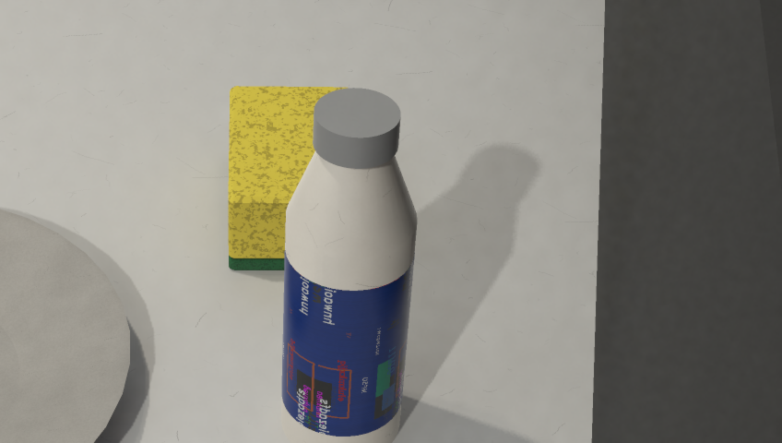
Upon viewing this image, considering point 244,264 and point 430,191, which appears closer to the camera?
point 244,264

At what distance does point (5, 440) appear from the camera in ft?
2.038

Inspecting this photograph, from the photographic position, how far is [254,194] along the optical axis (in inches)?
27.39

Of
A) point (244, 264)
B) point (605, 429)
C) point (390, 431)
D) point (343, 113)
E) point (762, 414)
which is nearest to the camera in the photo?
point (762, 414)

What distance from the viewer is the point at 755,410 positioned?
295mm

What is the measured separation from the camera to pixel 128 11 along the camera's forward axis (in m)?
0.882

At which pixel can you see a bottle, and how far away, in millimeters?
(348, 277), 572 millimeters

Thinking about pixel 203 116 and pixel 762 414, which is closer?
pixel 762 414

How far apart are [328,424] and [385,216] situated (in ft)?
0.320

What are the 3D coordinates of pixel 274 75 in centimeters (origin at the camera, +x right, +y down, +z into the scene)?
(-6.1, -7.6, 84.1)

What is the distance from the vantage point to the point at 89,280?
68.1cm

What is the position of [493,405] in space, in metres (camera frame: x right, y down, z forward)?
(0.042, 0.075, 0.661)

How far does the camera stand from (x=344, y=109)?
55.8 cm

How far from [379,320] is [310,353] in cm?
3.1

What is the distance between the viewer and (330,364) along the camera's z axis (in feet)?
1.965

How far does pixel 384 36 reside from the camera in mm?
877

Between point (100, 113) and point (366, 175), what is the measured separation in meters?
0.285

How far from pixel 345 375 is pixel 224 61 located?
29.3 centimetres
